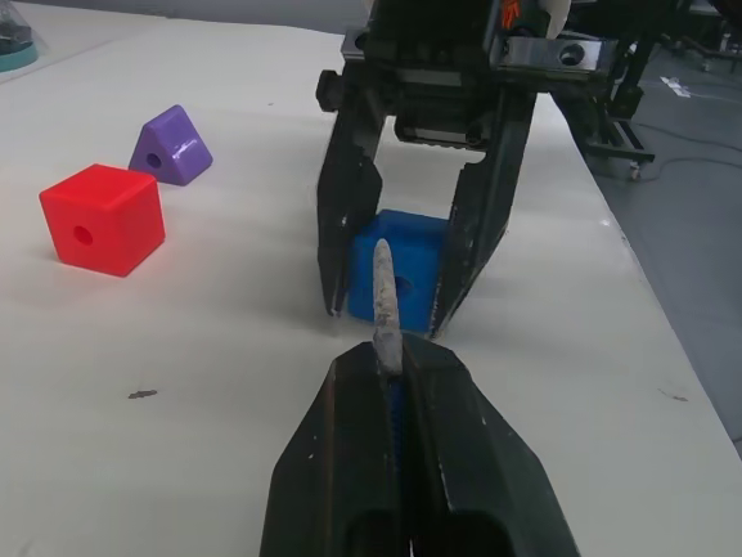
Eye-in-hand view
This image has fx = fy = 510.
The real-world width of the red block at (x=103, y=212) is close to 1.5 in.
From the lens, the red block at (x=103, y=212) is about 6.7 in away.
